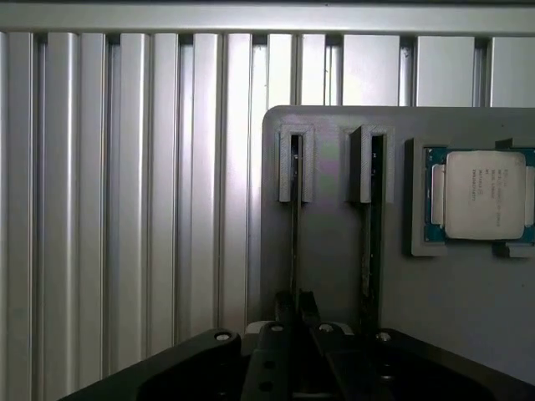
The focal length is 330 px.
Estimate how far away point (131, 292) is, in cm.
18.1
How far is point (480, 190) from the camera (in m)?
0.153
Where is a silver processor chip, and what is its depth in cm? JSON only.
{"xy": [486, 180], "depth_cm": 15.3}
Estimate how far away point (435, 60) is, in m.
0.174
